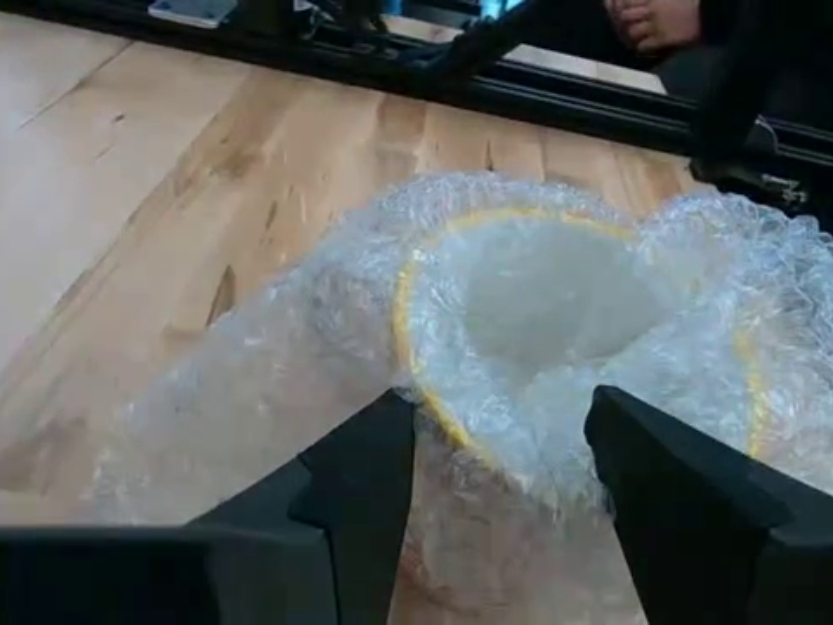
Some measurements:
Which direction, up or down in its own view, must the hand go to point right at the bubble wrap near x=490, y=296? up
How much more forward travel do the fingers need to be level with the bubble wrap near x=490, y=296? 1.5 inches
